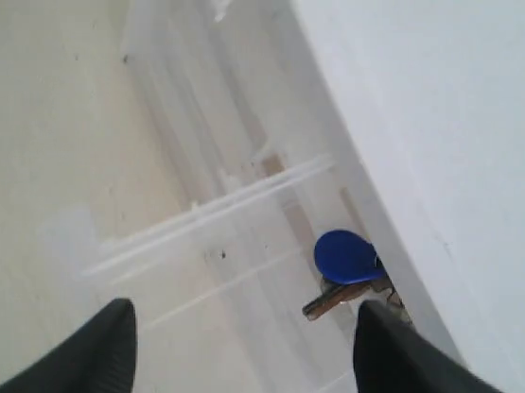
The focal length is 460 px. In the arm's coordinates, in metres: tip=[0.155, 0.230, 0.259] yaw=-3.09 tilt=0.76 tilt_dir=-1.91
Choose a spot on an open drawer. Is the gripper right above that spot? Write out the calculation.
Open drawer: at (208, 213)
Spot straight below the gripper: (124, 353)
Gap right in the image: about 0.058 m
Gap up in the image: about 0.120 m
Image right, in the arm's axes = (cos(yaw), sin(yaw)) = (cos(-3.09), sin(-3.09)) = (-0.999, -0.052)
Image up, in the arm's axes = (-sin(yaw), cos(yaw)) = (0.052, -0.999)
Move = gap right * image right + gap up * image up = 0.058 * (-0.999, -0.052) + 0.120 * (0.052, -0.999) = (-0.052, -0.123) m
Target = tip + move = (0.155, 0.230) + (-0.052, -0.123) = (0.103, 0.107) m
Length of the move = sqrt((-0.052)^2 + (-0.123)^2) = 0.134 m
Lined up (within 0.02 m)? 0.134 >= 0.02, so no
